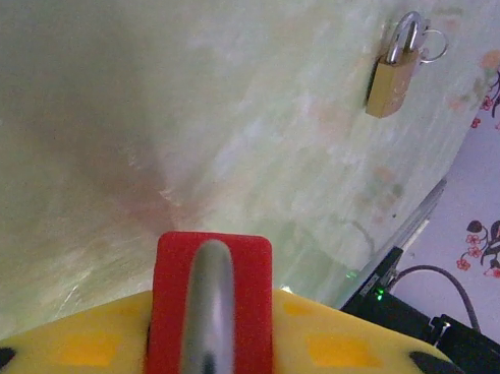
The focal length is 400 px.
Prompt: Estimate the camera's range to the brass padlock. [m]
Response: 0.159 metres

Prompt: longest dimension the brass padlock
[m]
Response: 0.044 metres

